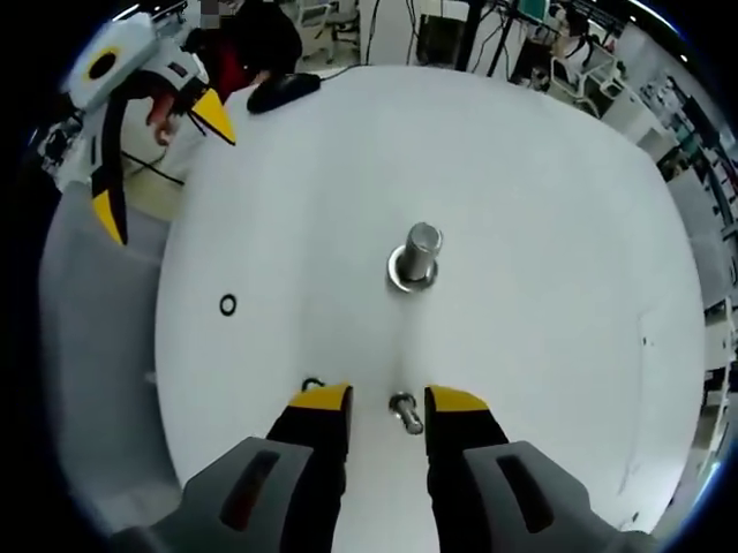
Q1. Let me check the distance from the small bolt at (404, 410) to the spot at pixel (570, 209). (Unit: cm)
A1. 28.4 centimetres

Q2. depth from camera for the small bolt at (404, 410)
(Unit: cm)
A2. 13.4 centimetres

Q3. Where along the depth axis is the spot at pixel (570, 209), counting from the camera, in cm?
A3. 21.7 centimetres

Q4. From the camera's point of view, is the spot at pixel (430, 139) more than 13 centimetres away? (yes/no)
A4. Yes

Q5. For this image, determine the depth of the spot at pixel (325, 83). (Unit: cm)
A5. 27.2 centimetres

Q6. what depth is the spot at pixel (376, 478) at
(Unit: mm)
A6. 146 millimetres

